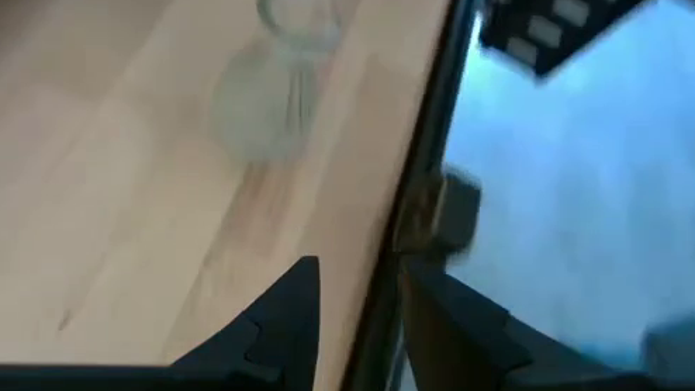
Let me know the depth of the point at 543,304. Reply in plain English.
It's roughly 1333 mm from the lens.

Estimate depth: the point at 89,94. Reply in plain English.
The depth is 256 mm.

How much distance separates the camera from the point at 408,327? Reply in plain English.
Roughly 97 mm.

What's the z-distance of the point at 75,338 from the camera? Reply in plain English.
213 mm from the camera.

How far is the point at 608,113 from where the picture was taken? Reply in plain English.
1726 mm or so.

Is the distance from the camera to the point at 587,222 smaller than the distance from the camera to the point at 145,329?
No.

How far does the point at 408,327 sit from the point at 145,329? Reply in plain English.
They're about 179 mm apart.

